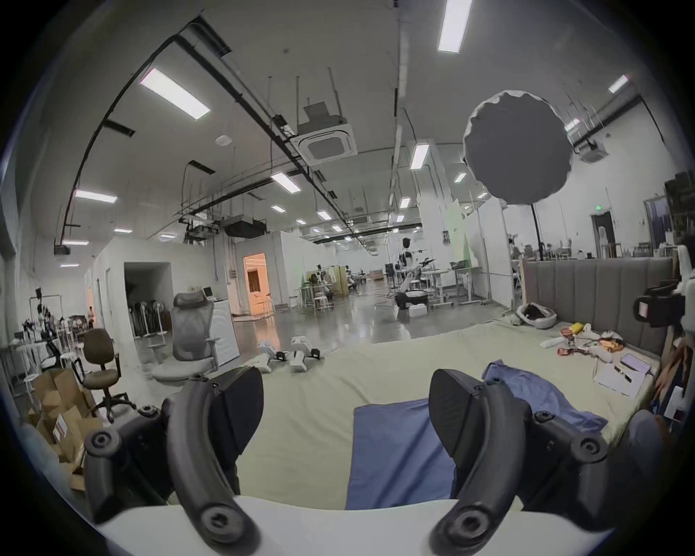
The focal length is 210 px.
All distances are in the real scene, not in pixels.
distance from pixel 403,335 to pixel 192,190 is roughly 8.35 m
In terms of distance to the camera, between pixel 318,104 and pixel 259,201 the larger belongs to pixel 259,201.
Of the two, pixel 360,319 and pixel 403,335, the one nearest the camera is pixel 403,335.
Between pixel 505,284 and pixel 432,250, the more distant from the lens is pixel 432,250.
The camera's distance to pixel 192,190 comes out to 5.82 m.
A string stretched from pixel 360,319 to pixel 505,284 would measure 2.84 m.
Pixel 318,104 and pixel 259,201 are 4.63 m apart.
